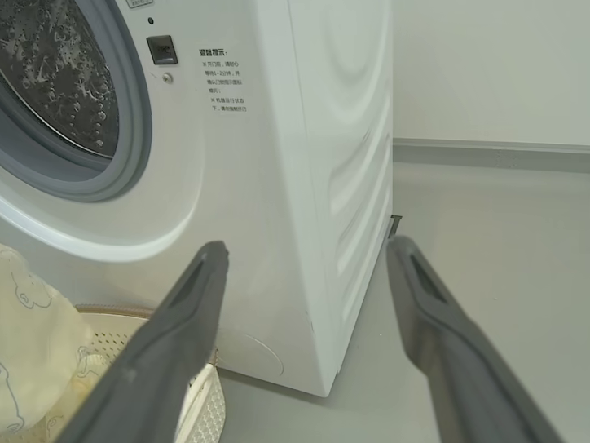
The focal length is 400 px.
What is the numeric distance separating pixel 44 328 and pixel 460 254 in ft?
2.22

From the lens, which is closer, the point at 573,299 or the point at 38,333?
the point at 38,333

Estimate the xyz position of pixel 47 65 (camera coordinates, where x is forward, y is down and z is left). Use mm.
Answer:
(541, -212, 336)

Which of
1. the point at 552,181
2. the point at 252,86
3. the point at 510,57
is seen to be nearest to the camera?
the point at 252,86

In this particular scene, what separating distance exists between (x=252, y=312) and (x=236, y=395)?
0.19 meters

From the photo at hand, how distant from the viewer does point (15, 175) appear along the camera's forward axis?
526 mm

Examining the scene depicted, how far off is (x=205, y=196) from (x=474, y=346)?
1.091 ft

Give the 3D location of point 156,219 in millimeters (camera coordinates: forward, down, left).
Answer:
(467, -2, 156)

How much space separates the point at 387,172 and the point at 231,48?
0.50 meters

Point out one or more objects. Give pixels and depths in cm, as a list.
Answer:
- white partition panel [562, 20]: 73.3 cm
- grey strip [522, 146]: 90.9 cm

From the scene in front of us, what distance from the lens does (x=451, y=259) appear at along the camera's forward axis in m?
0.76

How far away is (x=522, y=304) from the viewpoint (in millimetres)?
656

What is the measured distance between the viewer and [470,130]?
92.4cm

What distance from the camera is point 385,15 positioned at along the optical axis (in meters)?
0.54

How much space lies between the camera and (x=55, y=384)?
369 millimetres

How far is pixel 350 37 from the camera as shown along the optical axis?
1.378ft

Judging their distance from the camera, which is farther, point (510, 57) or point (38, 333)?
point (510, 57)

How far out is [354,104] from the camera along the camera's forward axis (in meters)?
0.48
